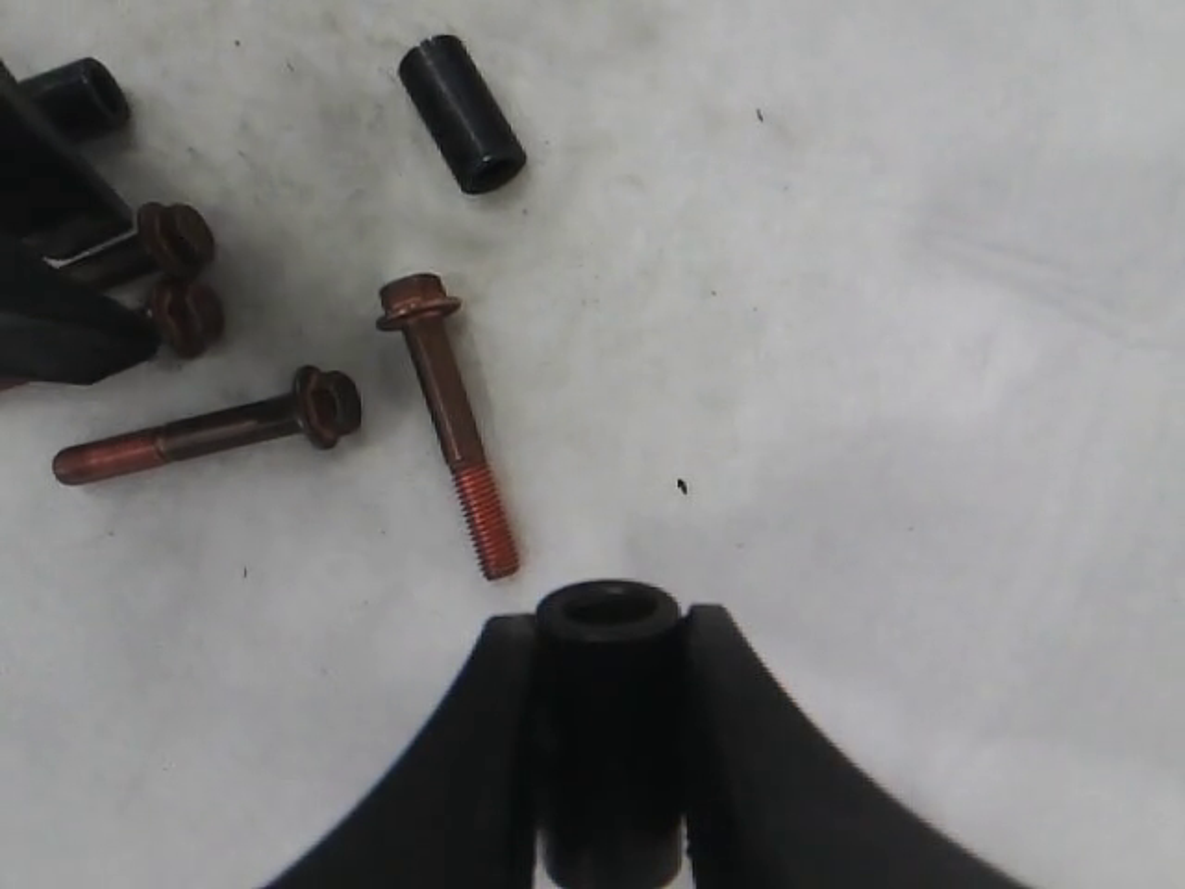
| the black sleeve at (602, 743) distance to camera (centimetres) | 10.1 |
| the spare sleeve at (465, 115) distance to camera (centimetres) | 20.5 |
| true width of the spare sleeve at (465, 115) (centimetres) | 1.6 |
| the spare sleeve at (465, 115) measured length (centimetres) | 3.6 |
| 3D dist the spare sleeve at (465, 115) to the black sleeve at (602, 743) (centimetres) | 14.9 |
